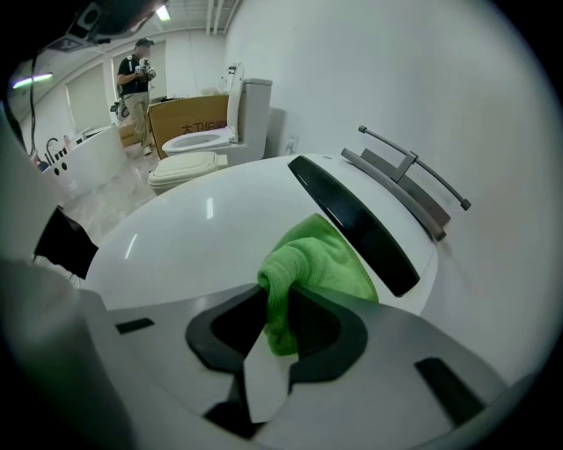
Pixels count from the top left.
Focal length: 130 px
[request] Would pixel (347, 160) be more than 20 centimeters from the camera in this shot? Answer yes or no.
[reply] yes
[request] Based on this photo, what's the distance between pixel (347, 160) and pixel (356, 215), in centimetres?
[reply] 20.7 centimeters
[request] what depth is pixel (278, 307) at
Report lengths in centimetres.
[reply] 9.4 centimeters
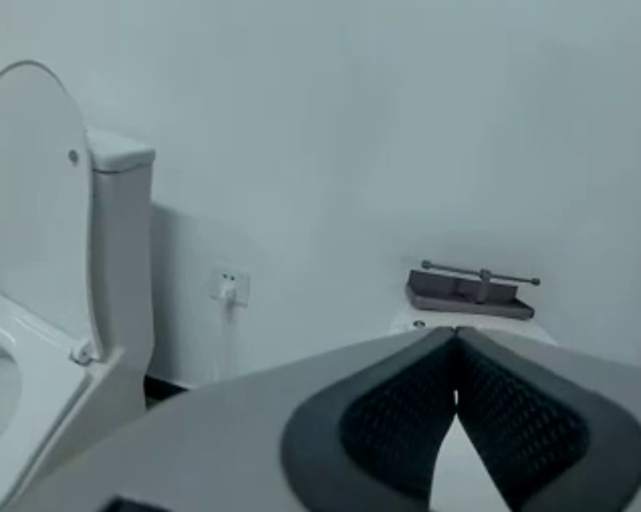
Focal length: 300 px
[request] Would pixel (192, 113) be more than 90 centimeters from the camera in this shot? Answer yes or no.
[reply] no
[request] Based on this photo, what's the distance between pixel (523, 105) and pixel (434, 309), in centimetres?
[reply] 46.8 centimeters
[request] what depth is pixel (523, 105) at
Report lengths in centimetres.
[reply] 46.8 centimeters
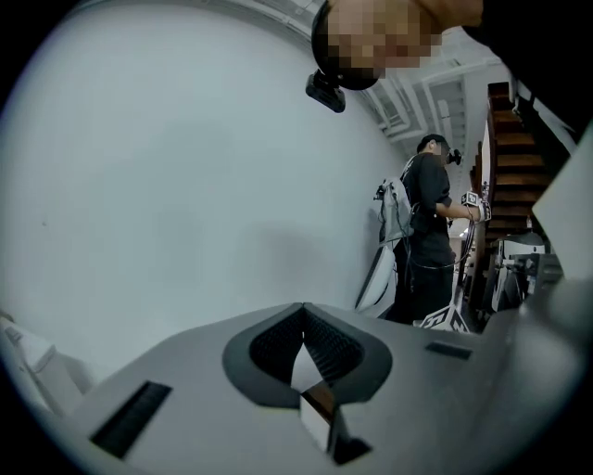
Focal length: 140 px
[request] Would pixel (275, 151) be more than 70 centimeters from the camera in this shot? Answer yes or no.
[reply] no
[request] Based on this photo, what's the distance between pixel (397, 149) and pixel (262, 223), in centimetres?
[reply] 241.4 centimeters
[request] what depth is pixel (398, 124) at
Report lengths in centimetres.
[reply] 120.1 centimeters
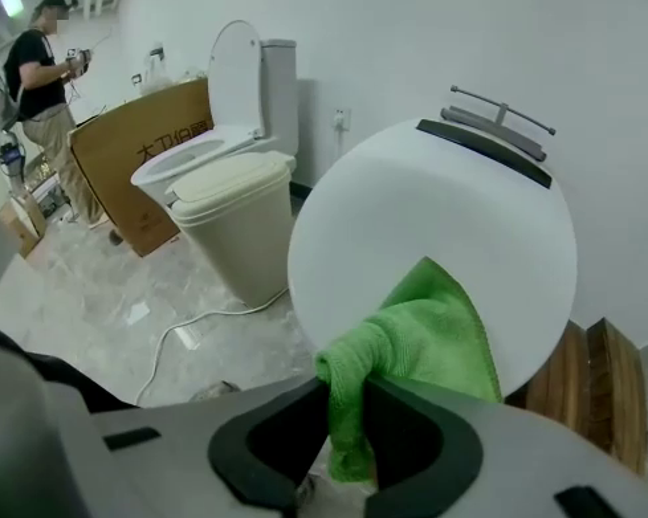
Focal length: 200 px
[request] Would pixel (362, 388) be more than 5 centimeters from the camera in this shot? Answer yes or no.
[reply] yes
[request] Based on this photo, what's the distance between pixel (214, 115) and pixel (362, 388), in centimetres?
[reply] 107.5 centimeters
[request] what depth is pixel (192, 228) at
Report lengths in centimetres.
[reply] 37.3 centimeters
